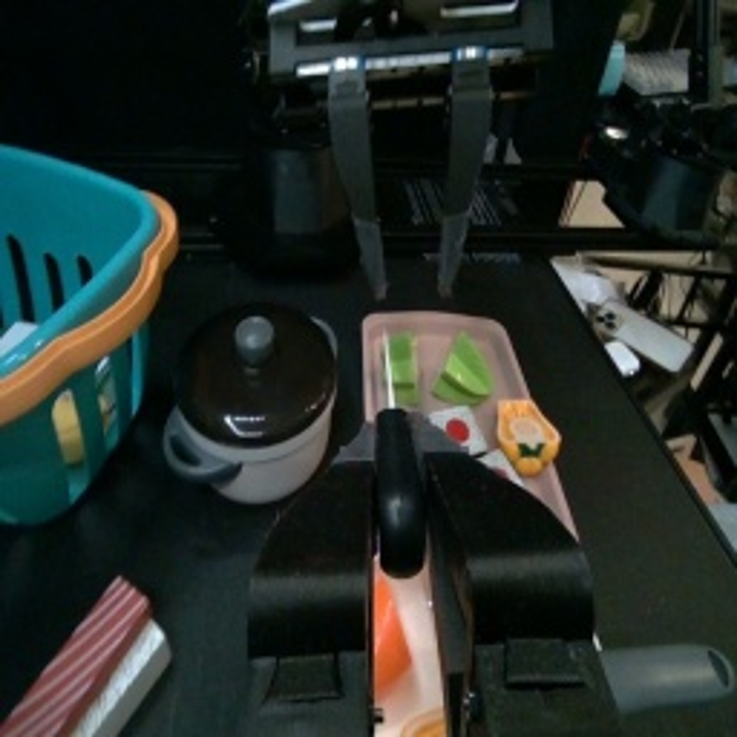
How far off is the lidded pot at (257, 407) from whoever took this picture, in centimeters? About 27.0 cm
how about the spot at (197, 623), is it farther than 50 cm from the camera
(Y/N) N
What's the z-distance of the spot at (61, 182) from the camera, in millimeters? About 326 mm
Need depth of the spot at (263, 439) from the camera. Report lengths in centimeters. About 26.7 cm
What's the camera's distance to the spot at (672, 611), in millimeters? About 289 mm
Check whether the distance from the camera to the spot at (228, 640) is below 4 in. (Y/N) N
